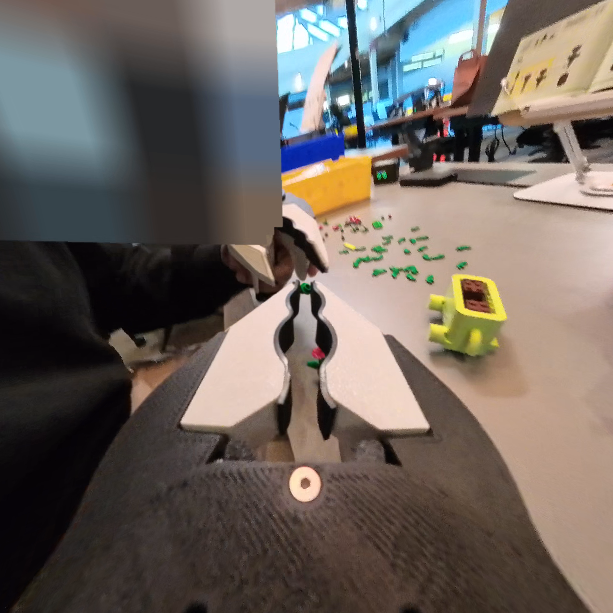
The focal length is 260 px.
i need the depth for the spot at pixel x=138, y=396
Looks like 13 inches.
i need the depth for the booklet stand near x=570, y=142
Looks like 17 inches.
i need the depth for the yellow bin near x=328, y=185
Looks like 27 inches.
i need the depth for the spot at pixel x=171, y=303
Looks like 14 inches.
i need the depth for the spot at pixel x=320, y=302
Looks like 5 inches.
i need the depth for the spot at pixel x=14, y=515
Looks like 7 inches.
